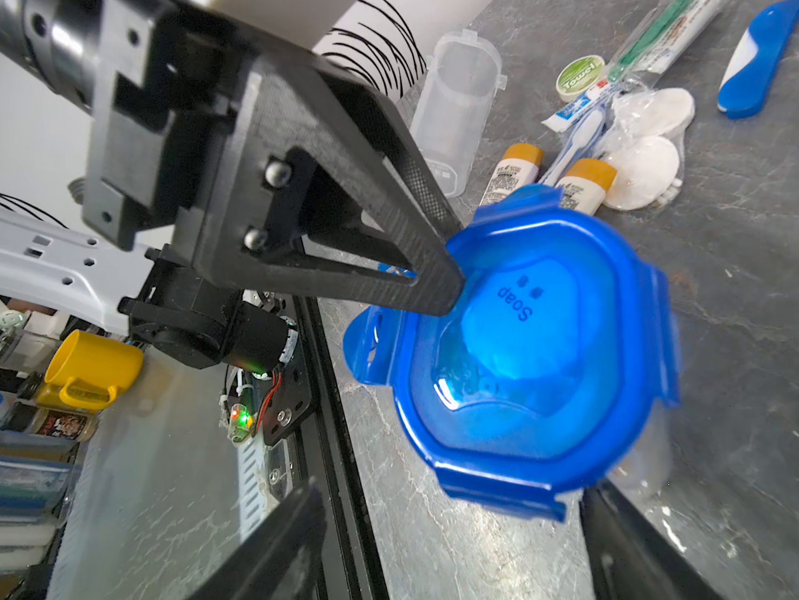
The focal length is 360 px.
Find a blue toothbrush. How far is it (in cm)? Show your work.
Location: (760, 58)
Edges: (737, 46), (779, 63)
Size in pixels = √((779 - 737)² + (63 - 46)²) = 45 px
Actual size ≈ 3.3 cm
Distance from the camera = focal length × actual size / size in pixels = 360 × 3.3 / 45 = 26.4 cm
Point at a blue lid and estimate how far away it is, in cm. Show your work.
Location: (517, 347)
Edges: (418, 455), (640, 260)
Size in pixels = √((640 - 418)² + (455 - 260)²) = 295 px
Actual size ≈ 8.2 cm
Distance from the camera = focal length × actual size / size in pixels = 360 × 8.2 / 295 = 10.0 cm
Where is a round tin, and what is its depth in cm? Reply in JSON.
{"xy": [581, 75], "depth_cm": 35.0}
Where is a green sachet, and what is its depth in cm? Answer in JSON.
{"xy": [670, 30], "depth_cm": 29.1}
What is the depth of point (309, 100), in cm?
9.2
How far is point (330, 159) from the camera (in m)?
0.097
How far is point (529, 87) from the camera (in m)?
0.400
